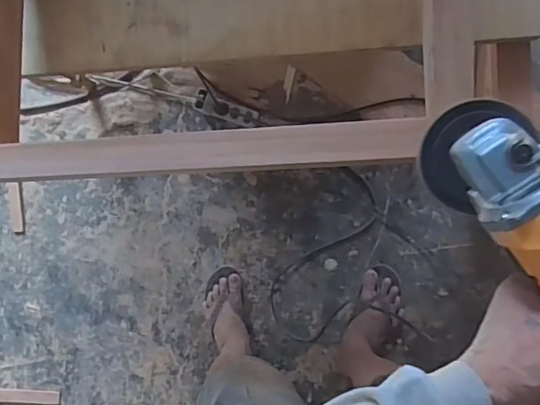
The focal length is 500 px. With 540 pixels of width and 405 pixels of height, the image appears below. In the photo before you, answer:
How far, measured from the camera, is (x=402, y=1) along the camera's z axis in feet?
1.691

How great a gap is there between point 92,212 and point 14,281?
0.976 feet

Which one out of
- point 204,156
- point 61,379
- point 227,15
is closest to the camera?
point 204,156

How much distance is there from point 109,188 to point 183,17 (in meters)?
0.826

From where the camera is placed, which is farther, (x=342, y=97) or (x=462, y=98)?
(x=342, y=97)

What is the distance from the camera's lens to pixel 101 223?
51.04 inches

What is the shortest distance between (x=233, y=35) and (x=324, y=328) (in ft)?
2.819

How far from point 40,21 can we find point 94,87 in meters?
0.727

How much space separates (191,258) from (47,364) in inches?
19.55

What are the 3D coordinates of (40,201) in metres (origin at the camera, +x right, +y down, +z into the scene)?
(-0.614, -0.003, 1.329)

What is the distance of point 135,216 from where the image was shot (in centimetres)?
128.6

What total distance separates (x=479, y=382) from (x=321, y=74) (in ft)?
3.142

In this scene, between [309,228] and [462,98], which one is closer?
[462,98]

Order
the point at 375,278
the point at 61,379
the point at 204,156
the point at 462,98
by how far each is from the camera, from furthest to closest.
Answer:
the point at 61,379, the point at 375,278, the point at 204,156, the point at 462,98

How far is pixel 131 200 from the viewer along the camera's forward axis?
4.232ft

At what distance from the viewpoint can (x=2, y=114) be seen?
19.44 inches

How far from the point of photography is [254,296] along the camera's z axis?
1.249 meters

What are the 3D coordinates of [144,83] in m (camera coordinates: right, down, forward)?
(-0.315, -0.298, 1.252)

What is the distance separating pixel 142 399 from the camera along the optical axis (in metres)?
1.294

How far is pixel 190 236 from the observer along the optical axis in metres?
1.270

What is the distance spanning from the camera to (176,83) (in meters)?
1.242

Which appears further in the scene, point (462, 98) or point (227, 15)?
point (227, 15)

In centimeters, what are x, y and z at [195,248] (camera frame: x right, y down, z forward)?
(-19.0, 11.6, 126.8)
